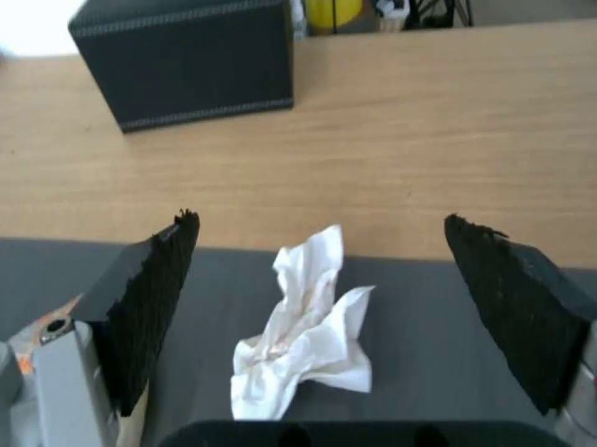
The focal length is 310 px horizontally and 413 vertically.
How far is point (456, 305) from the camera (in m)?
0.208
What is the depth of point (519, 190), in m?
0.252
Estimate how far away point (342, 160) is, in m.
0.288
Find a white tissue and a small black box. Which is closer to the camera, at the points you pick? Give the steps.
White tissue: at (308, 342), depth: about 18.6 cm
Small black box: at (168, 61), depth: about 29.2 cm
Compare the depths: 18.6 < 29.2
Answer: white tissue
